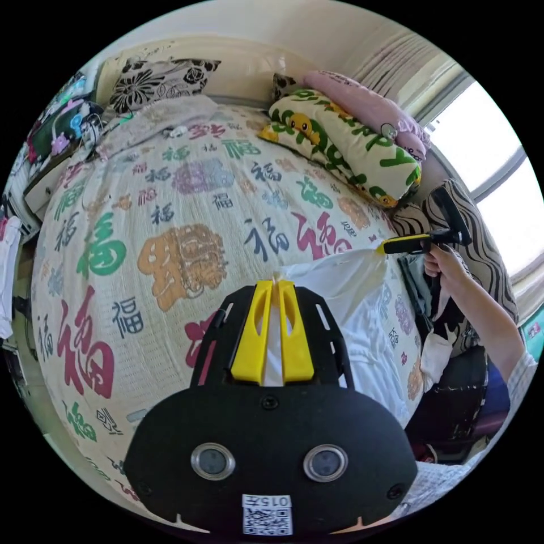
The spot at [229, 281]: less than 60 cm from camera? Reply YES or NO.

YES

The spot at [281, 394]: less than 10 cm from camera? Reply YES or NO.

YES

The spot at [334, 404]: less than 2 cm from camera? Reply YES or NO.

NO

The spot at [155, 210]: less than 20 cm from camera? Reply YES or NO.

NO

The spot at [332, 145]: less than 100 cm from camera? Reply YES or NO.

YES

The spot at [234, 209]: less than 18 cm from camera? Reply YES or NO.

NO

